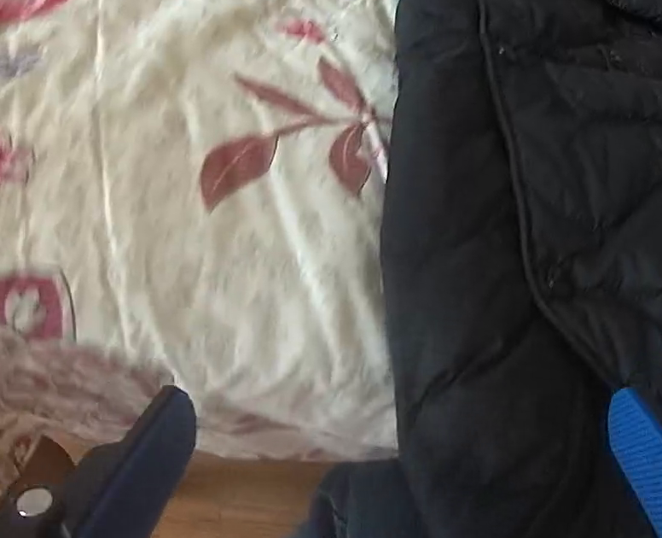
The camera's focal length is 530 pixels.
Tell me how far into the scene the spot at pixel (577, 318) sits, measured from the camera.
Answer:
around 15.5 cm
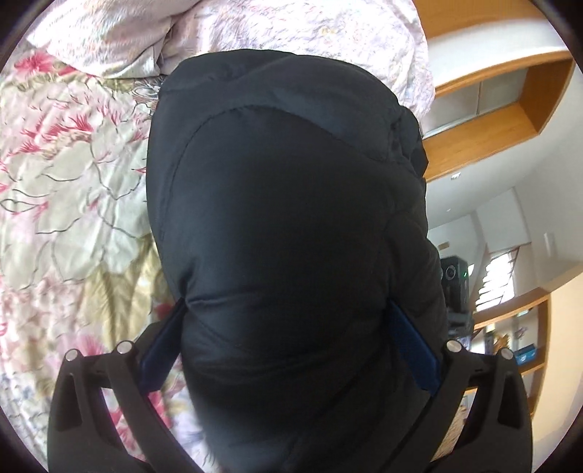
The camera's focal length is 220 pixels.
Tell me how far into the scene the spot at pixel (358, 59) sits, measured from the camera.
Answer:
around 21.1 cm
